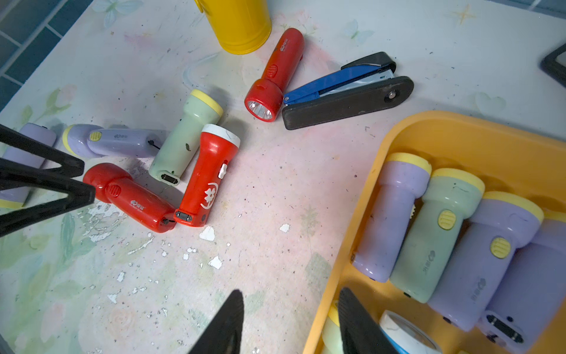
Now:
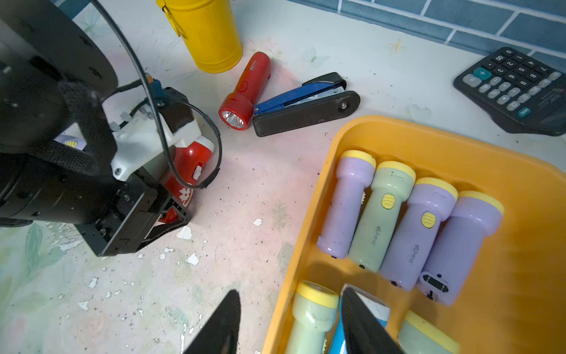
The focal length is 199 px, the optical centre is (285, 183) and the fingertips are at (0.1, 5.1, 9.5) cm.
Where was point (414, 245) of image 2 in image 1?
[478, 279]
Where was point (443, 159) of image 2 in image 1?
[519, 166]
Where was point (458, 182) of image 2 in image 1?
[538, 196]
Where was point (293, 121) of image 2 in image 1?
[329, 112]
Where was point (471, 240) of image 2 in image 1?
[558, 279]
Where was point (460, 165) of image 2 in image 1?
[542, 175]
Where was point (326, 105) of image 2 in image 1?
[371, 94]
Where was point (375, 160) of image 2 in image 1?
[431, 165]
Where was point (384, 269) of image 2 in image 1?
[436, 302]
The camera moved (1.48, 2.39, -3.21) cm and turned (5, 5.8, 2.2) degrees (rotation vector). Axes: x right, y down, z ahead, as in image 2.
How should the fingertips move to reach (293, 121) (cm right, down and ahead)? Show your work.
Match in image 1: (329, 112)
Lens distortion: small
Corrected for the turn = (329, 112) rotated by (-5, -5.8, -2.2) degrees = (305, 131)
Disparity in x = 305 − 293 = 12 px
Pixels from centre = 305 − 285 = 20 px
Depth = (focal length × move right − pixels from centre × move ahead) ÷ disparity = (199 × 1.48 − 20 × (-3.21)) ÷ 12 = (294.52 − (-64.2)) ÷ 12 = 358.72 ÷ 12 = 29.9 cm
Right of the camera ≈ 1.2 cm
Down from the camera ≈ -8.7 cm
From the fingertips = (right, down, depth) − fingertips = (1.2, -8.7, 29.9) − (0.1, 5.1, 9.5) = (1.1, -13.8, 20.4) cm
Would closing now pinch that exact spot? no
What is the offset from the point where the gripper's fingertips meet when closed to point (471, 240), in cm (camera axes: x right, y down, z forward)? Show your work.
Match in image 1: (558, 279)
Lens distortion: small
Corrected for the turn = (558, 279) rotated by (-5, -5.8, -2.2) degrees = (519, 278)
Disparity in x = 519 − 471 = 48 px
Pixels from centre = 519 − 285 = 234 px
Depth = (focal length × move right − pixels from centre × move ahead) ÷ disparity = (199 × 1.48 − 234 × (-3.21)) ÷ 48 = (294.52 − (-751.14)) ÷ 48 = 1045.66 ÷ 48 = 21.8 cm
Right of the camera ≈ 20.5 cm
Down from the camera ≈ 5.9 cm
From the fingertips = (right, down, depth) − fingertips = (20.5, 5.9, 21.8) − (0.1, 5.1, 9.5) = (20.4, 0.8, 12.3) cm
Would closing now pinch that exact spot? no
